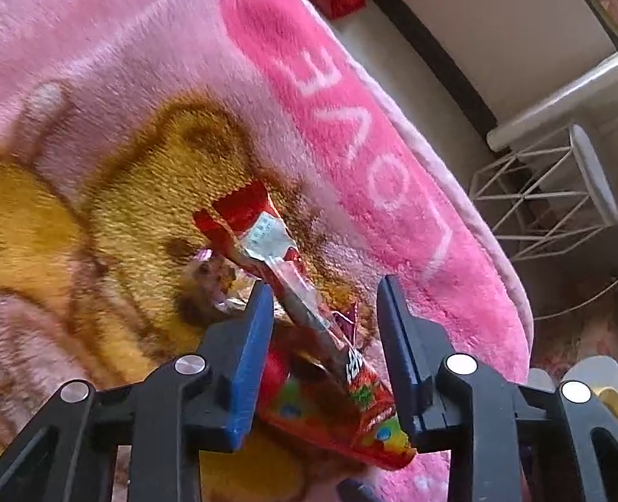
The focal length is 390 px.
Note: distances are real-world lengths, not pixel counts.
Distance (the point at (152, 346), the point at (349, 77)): 196 mm
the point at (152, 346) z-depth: 139 mm
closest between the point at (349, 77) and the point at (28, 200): the point at (28, 200)
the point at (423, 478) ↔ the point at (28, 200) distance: 235 mm
